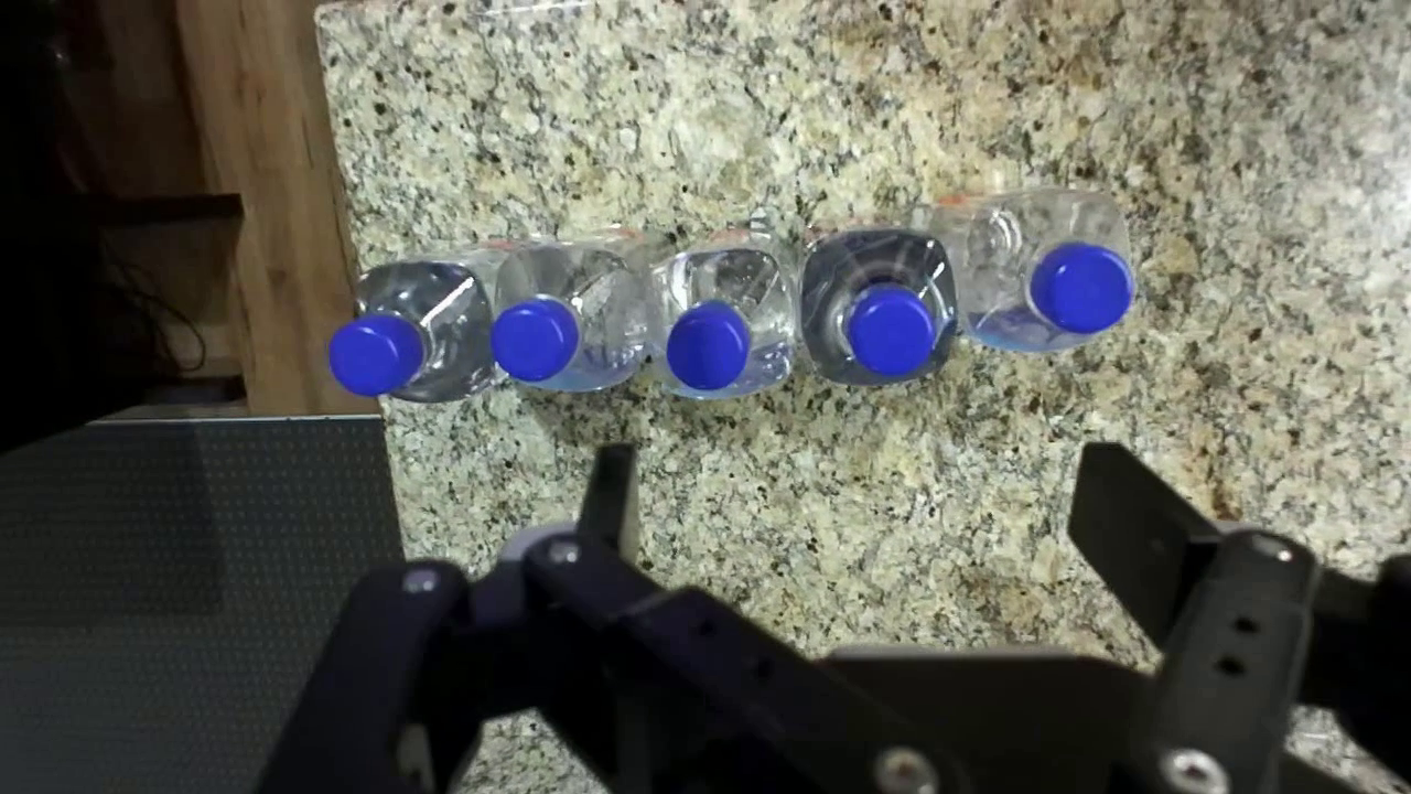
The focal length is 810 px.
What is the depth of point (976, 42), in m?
0.420
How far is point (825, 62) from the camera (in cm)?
43.0
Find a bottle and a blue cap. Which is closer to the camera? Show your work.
Bottle: at (722, 290), depth ≈ 32.6 cm
Blue cap: at (1080, 285), depth ≈ 27.2 cm
Depths: 27.2 < 32.6
Closer to the camera: blue cap
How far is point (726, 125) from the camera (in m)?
0.444
